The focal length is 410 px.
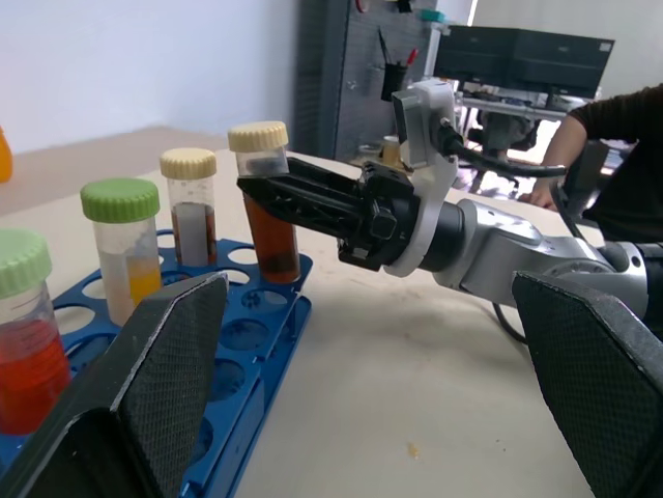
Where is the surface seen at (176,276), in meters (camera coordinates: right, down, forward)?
(-0.102, 0.017, 0.269)

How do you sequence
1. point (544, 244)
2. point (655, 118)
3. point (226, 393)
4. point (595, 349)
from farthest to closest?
point (655, 118) > point (544, 244) > point (226, 393) > point (595, 349)

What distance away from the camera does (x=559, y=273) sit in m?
0.24

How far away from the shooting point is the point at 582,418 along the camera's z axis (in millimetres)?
73

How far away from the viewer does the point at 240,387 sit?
0.611 ft

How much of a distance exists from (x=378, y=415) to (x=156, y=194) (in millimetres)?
170

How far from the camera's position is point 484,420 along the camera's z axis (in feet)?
0.77

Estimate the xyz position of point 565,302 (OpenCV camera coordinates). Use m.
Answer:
(0.046, 0.010, 0.080)

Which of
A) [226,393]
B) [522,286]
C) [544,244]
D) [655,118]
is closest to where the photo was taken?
[522,286]

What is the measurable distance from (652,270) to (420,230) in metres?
0.14

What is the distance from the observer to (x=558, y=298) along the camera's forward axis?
3.23 inches

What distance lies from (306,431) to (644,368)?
0.616 feet

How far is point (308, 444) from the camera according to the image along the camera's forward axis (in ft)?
0.69

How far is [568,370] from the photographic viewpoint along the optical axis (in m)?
0.08

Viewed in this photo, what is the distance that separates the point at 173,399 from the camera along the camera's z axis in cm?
7.0

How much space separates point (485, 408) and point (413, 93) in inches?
7.38

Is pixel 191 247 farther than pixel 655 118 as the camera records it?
No

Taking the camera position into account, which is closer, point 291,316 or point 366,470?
point 366,470

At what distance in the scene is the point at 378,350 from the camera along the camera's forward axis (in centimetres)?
28.4

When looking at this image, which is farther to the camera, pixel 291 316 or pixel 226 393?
pixel 291 316

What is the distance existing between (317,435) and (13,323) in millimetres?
149

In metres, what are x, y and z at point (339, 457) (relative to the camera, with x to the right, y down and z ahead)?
(0.004, 0.105, 0.207)

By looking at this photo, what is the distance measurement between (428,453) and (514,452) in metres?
0.05
